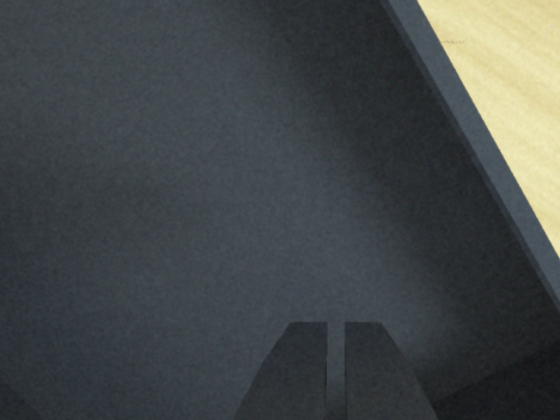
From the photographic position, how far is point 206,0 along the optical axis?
0.173 metres

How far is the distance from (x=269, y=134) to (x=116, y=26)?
0.166 feet

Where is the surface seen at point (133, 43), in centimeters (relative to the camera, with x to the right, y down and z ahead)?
(-4.0, -4.5, 17.8)

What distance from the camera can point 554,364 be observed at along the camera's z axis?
202 mm

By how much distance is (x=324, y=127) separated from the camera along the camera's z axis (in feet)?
0.605

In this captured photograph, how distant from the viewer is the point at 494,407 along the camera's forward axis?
0.203 metres

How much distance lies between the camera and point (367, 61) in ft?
0.578

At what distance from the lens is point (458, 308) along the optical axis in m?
0.206

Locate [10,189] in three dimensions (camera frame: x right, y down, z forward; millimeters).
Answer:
(-80, -6, 198)

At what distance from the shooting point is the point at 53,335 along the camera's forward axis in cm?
21.8

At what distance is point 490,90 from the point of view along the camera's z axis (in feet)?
0.592
